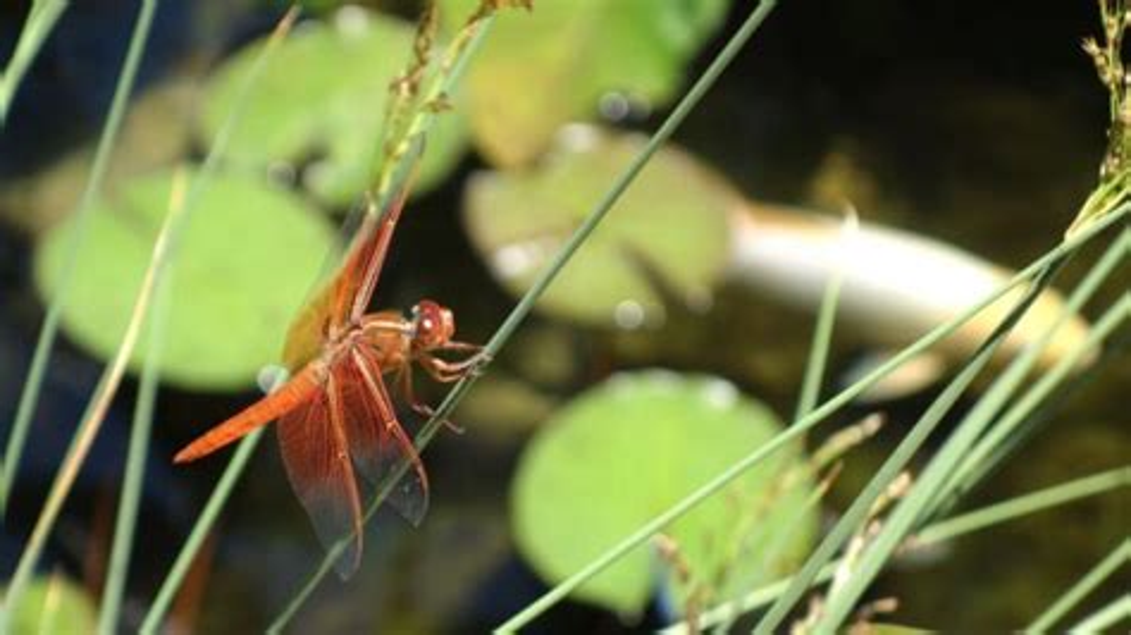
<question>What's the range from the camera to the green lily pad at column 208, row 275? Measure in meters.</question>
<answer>1.635 meters or so.</answer>
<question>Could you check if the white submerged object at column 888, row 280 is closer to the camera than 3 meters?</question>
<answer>yes</answer>
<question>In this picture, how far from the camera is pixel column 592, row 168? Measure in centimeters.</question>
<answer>Estimated at 173.9 centimeters.</answer>
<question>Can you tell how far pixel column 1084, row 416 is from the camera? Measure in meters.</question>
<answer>About 1.801 meters from the camera.</answer>
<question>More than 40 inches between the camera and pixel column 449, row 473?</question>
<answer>yes</answer>
